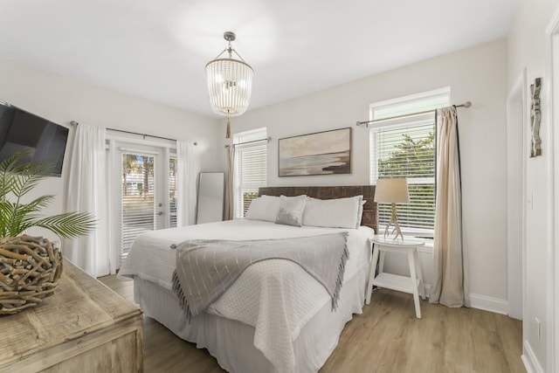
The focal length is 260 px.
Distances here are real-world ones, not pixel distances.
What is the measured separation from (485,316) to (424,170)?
1.53 metres

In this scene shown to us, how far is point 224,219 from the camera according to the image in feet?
15.9

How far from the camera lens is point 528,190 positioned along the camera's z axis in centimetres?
175

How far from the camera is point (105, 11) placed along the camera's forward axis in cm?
211

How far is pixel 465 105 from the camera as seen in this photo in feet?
8.57

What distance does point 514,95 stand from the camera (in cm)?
221

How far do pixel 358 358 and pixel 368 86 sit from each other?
299 centimetres

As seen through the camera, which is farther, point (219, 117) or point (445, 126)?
point (219, 117)

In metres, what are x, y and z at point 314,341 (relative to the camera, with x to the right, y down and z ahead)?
(0.23, 1.03, 1.69)

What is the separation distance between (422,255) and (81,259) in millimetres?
4228

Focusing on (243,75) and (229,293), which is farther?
(243,75)

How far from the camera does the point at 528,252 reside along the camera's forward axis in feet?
5.77

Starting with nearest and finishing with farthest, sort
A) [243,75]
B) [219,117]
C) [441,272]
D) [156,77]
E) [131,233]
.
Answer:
[243,75], [441,272], [156,77], [131,233], [219,117]

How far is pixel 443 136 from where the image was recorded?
2.69 meters

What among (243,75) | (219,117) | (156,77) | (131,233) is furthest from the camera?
(219,117)

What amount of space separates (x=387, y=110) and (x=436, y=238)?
1.63 metres

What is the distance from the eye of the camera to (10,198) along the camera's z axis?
282 cm

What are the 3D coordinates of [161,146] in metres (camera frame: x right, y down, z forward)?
(-1.99, -0.68, 4.31)

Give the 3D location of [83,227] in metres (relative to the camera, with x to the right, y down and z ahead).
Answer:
(-0.75, 0.16, 0.98)

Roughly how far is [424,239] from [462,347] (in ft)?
3.81

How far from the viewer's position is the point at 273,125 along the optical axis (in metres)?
4.33

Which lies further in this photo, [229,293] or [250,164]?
[250,164]

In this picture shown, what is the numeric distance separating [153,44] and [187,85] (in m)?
0.99
